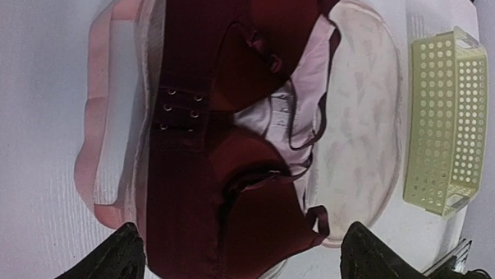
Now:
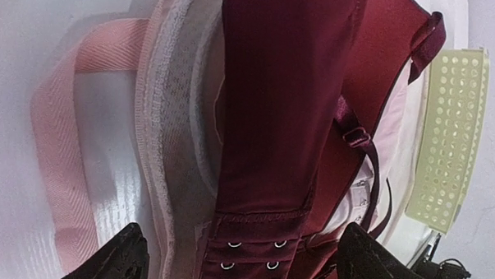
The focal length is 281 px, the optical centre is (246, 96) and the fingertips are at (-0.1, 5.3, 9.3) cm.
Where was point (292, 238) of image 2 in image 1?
[205, 95]
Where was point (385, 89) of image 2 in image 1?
[302, 37]
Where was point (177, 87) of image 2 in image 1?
[156, 22]
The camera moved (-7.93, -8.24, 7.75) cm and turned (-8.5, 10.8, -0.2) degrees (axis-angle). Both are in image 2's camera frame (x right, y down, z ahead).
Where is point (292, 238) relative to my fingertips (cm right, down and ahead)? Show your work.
In image 1: (205, 95)
Lens distortion: too large to triangulate
Estimated depth: about 9.8 cm
Right of the camera: about 1.8 cm
Down from the camera: about 5.4 cm
Offset = (right, down, depth) - fingertips = (1.8, 5.4, 9.8) - (-0.1, 5.3, 9.3) = (1.9, 0.1, 0.5) cm
Would the fingertips close on that exact spot? yes
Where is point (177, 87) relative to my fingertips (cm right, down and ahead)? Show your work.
In image 1: (156, 22)
Lens distortion: too large to triangulate
Estimated depth: about 9.8 cm
Right of the camera = (x - centre x) * depth / focal length = (177 - 246) * 9.8 / 281 = -2.4 cm
Down from the camera = (y - centre y) * depth / focal length = (87 - 96) * 9.8 / 281 = -0.3 cm
Offset = (right, down, depth) - fingertips = (-2.4, -0.3, 9.8) - (-0.1, 5.3, 9.3) = (-2.3, -5.6, 0.5) cm
Would the fingertips close on that exact spot? no
